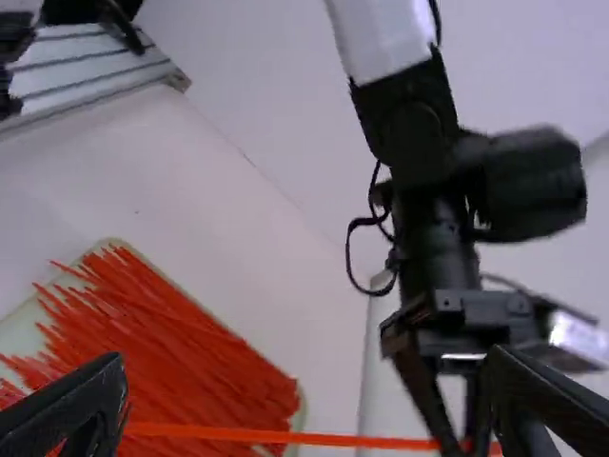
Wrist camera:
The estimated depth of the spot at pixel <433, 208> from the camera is 10.2in.
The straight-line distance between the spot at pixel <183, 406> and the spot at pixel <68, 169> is 13.3in.
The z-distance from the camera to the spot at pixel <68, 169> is 19.3in.
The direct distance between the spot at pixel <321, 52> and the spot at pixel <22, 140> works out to 19.9in.
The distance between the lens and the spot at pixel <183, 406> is 16.8in.
